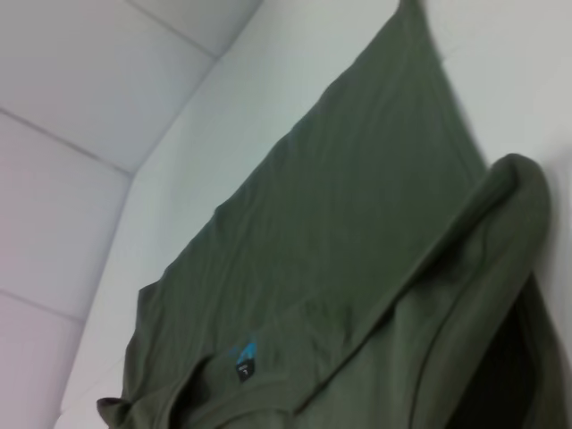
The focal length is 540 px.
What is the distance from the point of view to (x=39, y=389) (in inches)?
36.61

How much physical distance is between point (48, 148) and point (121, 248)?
28.1 cm

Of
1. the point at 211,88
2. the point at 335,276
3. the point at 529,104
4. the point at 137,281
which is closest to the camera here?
the point at 529,104

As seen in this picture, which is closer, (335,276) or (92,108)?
(335,276)

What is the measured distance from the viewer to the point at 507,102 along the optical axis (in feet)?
1.026

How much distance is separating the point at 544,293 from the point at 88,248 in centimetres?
100.1

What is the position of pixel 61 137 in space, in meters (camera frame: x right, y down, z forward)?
(-0.477, -0.169, 1.135)

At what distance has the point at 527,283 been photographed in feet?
0.801

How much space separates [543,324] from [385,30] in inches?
12.80

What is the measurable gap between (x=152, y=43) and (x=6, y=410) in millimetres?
679

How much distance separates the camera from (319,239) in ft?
1.347

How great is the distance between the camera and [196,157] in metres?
0.876

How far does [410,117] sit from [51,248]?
86.9 cm

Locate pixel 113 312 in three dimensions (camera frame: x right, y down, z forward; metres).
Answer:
(-0.289, 0.153, 0.886)

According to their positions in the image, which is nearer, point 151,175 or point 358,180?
point 358,180

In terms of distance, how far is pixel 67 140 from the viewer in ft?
3.755

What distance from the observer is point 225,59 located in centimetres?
102.8

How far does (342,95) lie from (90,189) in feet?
2.695

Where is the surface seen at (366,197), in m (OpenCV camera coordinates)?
(0.054, -0.015, 0.385)

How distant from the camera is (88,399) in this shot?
78.7cm

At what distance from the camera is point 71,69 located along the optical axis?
3.388 ft

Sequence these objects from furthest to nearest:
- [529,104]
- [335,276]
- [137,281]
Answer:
1. [137,281]
2. [335,276]
3. [529,104]

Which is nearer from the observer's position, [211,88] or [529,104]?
[529,104]
